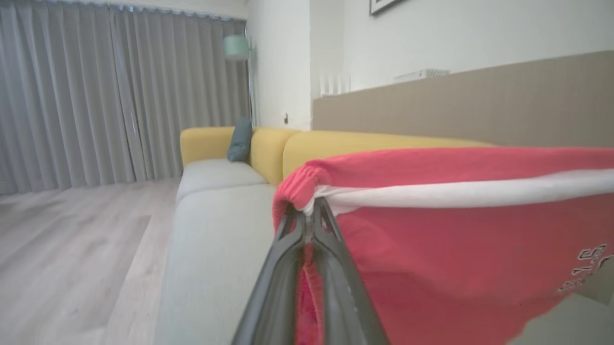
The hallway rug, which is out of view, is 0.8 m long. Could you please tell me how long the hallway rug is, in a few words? 0.8 m long
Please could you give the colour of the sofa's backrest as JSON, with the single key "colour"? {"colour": "yellow"}
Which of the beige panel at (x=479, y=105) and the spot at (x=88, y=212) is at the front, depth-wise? beige panel at (x=479, y=105)
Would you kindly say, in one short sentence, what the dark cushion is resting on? The dark cushion is resting on the sofa.
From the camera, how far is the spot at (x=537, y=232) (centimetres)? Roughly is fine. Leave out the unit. 13
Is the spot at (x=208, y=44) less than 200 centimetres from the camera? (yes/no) No.
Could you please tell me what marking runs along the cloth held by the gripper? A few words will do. A white stripe
